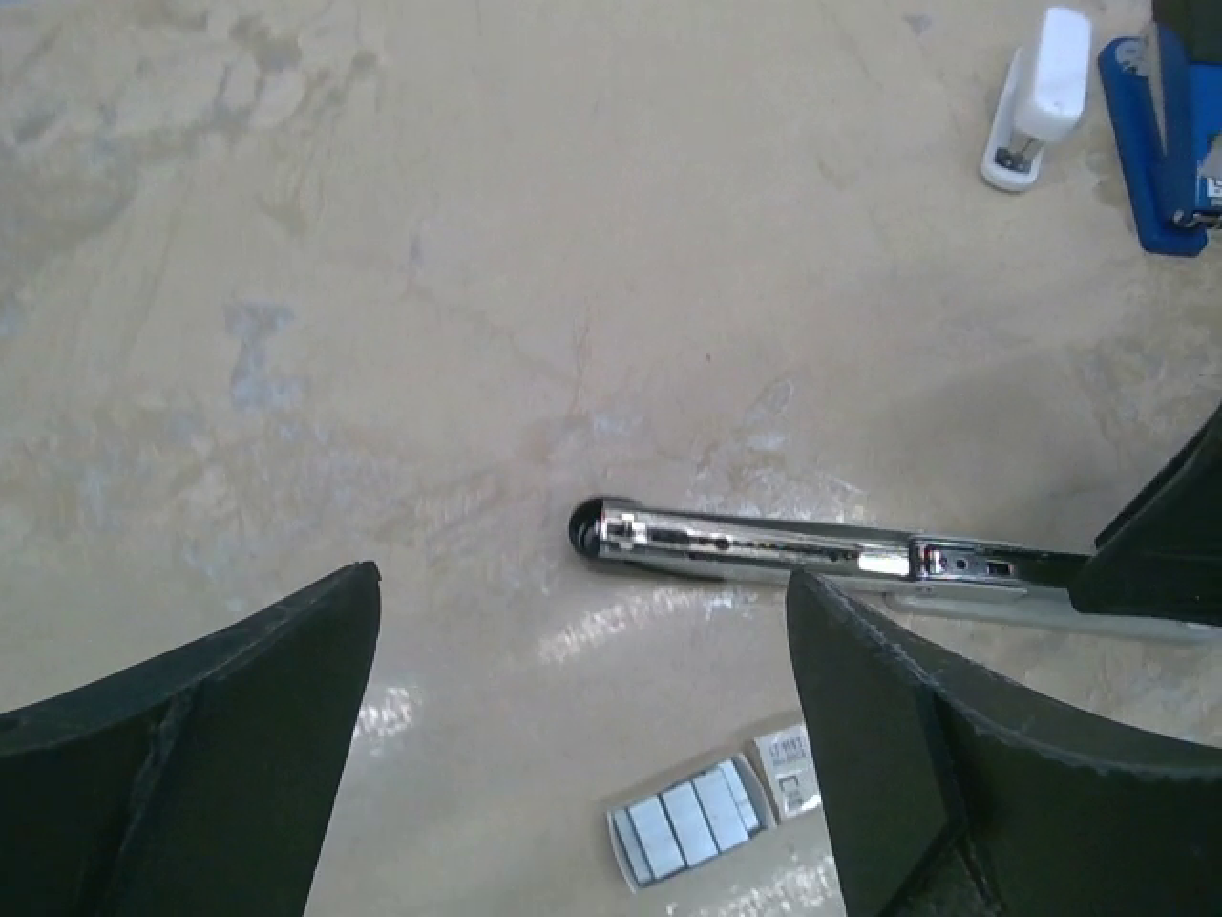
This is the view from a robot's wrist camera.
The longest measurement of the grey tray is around 0.061 m.
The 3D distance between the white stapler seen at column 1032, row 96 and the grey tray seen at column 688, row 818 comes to 0.371 m.
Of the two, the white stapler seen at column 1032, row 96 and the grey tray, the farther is the white stapler.
